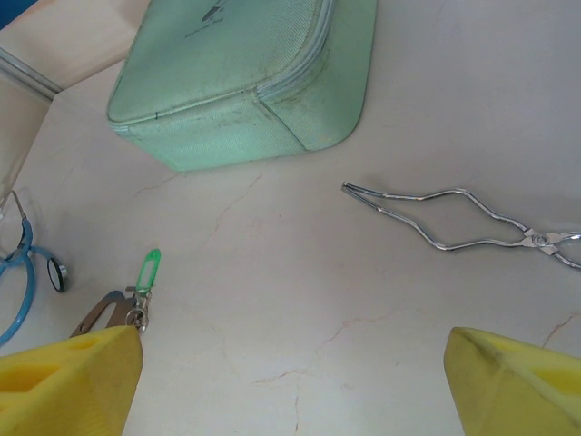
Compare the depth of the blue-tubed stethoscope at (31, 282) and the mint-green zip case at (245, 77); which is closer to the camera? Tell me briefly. The mint-green zip case, it seems.
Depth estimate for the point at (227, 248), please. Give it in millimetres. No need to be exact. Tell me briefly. About 333 millimetres from the camera.
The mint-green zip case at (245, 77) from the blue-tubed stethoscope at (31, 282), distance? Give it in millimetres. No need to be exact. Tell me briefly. About 429 millimetres.
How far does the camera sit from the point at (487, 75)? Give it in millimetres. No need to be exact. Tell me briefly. About 266 millimetres.
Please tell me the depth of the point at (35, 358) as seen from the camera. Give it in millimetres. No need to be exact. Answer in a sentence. I'd estimate 73 millimetres.
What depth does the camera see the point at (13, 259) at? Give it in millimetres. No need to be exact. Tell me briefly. 532 millimetres, roughly.
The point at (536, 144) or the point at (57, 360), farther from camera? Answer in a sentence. The point at (536, 144) is farther.
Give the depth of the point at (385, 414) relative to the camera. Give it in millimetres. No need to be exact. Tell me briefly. Maybe 214 millimetres.
